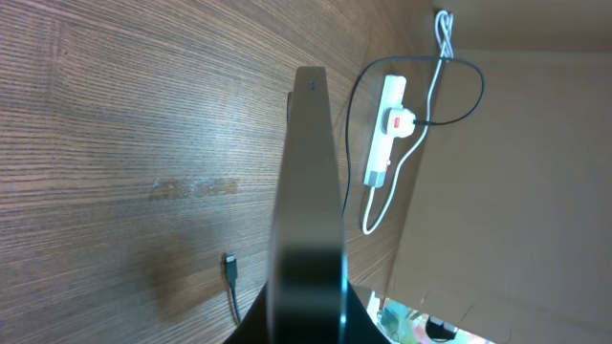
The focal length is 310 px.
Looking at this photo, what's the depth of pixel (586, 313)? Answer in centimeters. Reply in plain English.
The distance from the camera to pixel (586, 313) is 72.6 centimeters.
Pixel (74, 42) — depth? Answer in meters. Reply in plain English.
Pixel (74, 42) sits 0.167 meters from the camera.
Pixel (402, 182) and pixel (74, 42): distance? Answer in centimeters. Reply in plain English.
The 3D distance between pixel (402, 182) and pixel (74, 42) comes to 74.7 centimeters.
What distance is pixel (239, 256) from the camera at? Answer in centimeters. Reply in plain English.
Along the camera's viewing axis, pixel (239, 256) is 33.2 centimeters out.
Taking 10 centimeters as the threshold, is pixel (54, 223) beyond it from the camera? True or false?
true
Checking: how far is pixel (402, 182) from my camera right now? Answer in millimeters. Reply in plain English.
Seen from the camera, pixel (402, 182) lies at a depth of 806 millimeters.
